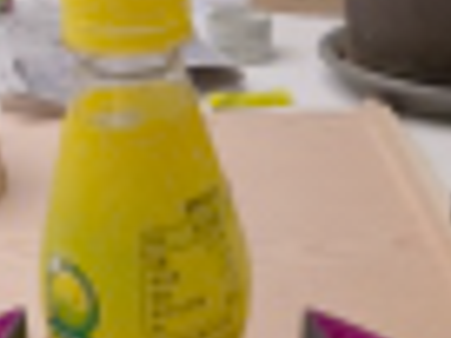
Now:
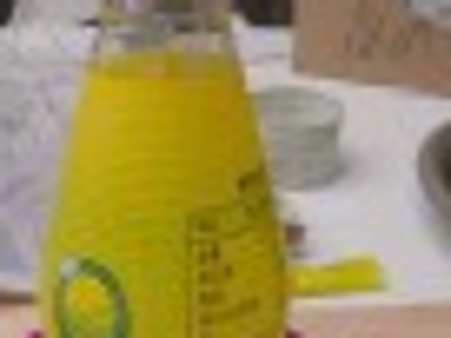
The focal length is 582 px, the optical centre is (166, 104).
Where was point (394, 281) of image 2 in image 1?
[297, 100]
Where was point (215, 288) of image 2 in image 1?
moved
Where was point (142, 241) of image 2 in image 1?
moved
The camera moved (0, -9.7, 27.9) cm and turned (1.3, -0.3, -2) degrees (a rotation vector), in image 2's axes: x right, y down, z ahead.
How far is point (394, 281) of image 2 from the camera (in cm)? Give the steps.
Match in image 1: (297, 100)
Lens distortion: too large to triangulate
Depth ≈ 34.3 cm
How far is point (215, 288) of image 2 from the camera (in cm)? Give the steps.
Match in image 1: it moved, so can't triangulate
Depth ≈ 10.1 cm
